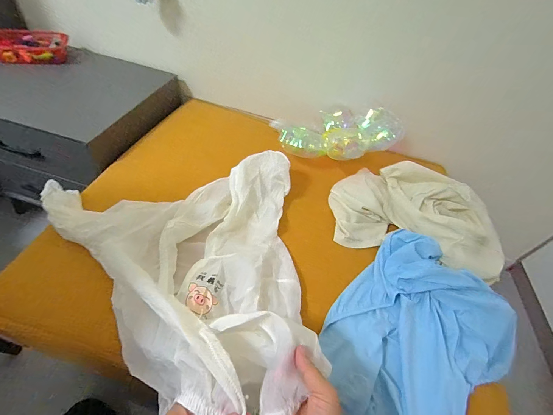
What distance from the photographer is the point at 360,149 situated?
24.18 inches

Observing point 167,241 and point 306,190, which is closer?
point 167,241

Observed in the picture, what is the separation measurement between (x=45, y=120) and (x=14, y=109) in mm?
74

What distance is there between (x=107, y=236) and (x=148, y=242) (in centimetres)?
6.4

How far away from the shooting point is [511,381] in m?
1.014

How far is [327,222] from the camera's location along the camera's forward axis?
600mm

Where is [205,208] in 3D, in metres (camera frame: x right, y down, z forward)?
(-0.140, 0.002, 0.545)

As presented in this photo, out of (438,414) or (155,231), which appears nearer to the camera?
(438,414)

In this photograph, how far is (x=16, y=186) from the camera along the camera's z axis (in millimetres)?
886

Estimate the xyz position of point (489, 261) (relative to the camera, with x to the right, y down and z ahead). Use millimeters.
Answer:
(407, 102, 530)

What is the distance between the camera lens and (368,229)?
0.594 metres

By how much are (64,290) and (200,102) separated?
0.659 metres

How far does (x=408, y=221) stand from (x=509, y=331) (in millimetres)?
245

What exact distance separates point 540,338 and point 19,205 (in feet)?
5.832

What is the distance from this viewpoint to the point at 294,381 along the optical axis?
28.9cm

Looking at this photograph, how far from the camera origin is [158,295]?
0.370 meters

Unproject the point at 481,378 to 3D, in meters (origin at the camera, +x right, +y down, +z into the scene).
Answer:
(0.321, 0.268, 0.434)

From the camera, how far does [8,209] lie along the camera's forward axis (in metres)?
0.897

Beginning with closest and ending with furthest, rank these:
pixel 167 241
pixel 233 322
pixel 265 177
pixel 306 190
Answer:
pixel 233 322 → pixel 167 241 → pixel 265 177 → pixel 306 190

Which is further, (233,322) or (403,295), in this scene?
(403,295)

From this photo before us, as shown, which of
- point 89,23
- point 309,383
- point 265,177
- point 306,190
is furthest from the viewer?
point 89,23

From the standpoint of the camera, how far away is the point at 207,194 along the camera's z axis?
1.872ft

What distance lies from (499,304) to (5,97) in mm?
1281
